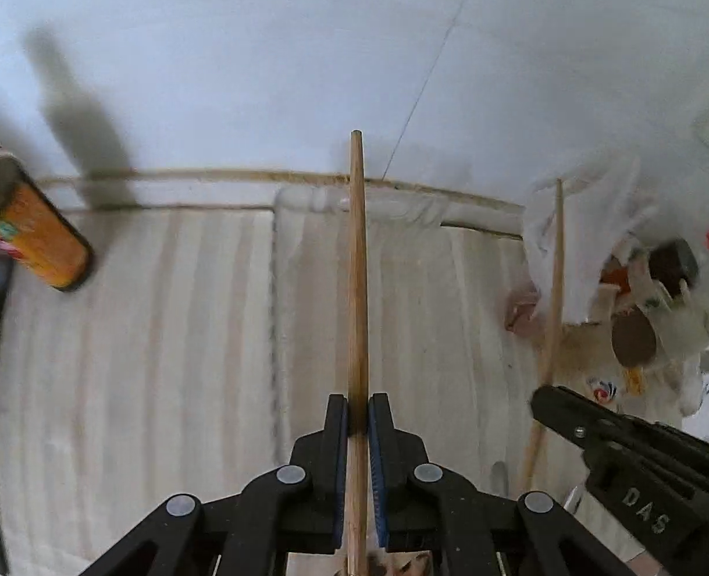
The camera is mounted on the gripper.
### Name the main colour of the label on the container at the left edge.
Orange

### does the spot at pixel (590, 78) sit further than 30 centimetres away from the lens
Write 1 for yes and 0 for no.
0

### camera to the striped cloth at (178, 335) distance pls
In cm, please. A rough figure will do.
29 centimetres

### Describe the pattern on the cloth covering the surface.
The cloth has soft, pale stripes.

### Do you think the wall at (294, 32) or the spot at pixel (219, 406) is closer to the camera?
the wall at (294, 32)

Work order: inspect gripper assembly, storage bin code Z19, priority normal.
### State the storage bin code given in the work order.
The storage bin code is Z19.

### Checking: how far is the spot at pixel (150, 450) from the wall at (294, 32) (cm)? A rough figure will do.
34 centimetres

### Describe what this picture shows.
A black gripper holds a thin wooden stick upright over a cloth-covered surface, with a container on the left and a plastic bag and assorted items on the right.

